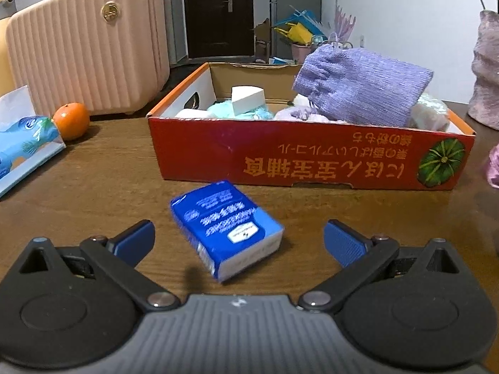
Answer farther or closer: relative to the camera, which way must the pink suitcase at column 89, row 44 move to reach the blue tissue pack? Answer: closer
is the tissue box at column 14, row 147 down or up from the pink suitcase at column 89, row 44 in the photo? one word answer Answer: down
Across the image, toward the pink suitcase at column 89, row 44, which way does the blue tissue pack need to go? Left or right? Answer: left
